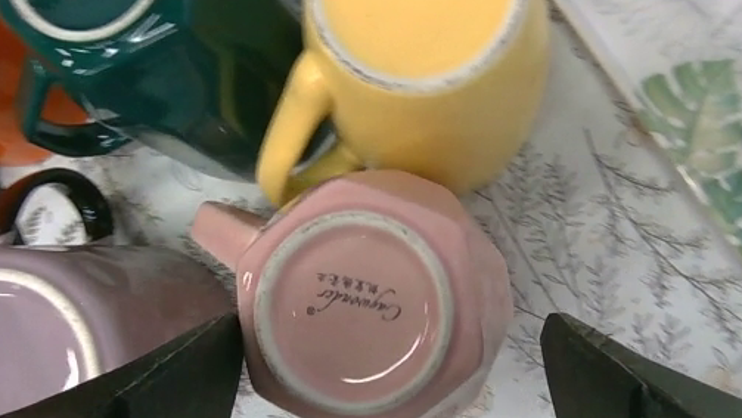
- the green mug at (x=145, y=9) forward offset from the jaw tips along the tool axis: 6 cm
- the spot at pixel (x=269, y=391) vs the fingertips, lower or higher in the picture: lower
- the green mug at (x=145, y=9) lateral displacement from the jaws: left 6 cm
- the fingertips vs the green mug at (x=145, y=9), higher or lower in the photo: lower
